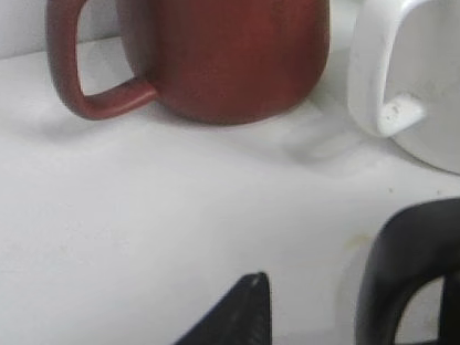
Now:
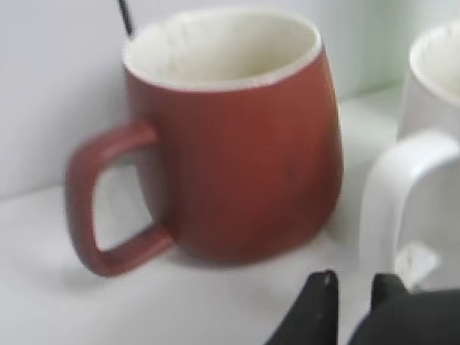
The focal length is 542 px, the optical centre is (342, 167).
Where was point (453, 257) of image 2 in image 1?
[438, 109]
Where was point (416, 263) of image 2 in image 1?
[402, 113]
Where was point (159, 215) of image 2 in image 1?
[143, 65]
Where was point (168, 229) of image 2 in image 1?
[152, 82]
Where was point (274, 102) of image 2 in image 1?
out of view
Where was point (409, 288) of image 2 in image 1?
[394, 136]
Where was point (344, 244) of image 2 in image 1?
[329, 113]
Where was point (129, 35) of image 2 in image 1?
out of view
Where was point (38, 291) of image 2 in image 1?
[18, 141]
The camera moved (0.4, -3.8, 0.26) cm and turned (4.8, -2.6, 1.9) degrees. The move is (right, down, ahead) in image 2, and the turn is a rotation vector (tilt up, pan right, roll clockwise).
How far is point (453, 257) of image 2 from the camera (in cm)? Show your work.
Same point in image 1: (438, 109)
Lens distortion: small
Corrected for the turn = (438, 109) rotated by (-4.8, 2.6, -1.9) degrees = (462, 151)
Shift in y = 151 - 257 = -106 px
Pixels from centre = 151 - 167 = -16 px
Depth = (focal length · move down - pixels from centre · move ahead) / shift = (542 · (-3.8) - (-16) · 0.26) / (-106) = (-2059.6 - (-4.16)) / (-106) = -2055.44 / (-106) = 19.4 cm
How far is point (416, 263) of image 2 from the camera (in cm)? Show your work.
Same point in image 1: (402, 113)
Lens distortion: small
Corrected for the turn = (402, 113) rotated by (-4.8, 2.6, -1.9) degrees = (426, 156)
Shift in y = 156 - 263 = -107 px
Pixels from centre = 156 - 167 = -11 px
Depth = (focal length · move down - pixels from centre · move ahead) / shift = (542 · (-3.8) - (-11) · 0.26) / (-107) = (-2059.6 - (-2.86)) / (-107) = -2056.74 / (-107) = 19.2 cm
